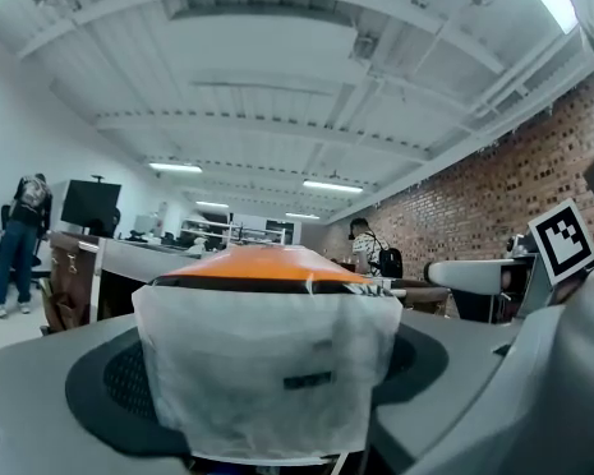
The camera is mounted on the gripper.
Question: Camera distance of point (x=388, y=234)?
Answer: About 3.86 metres.

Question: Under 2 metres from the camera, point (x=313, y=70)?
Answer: yep

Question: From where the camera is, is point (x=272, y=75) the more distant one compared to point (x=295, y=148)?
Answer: nope

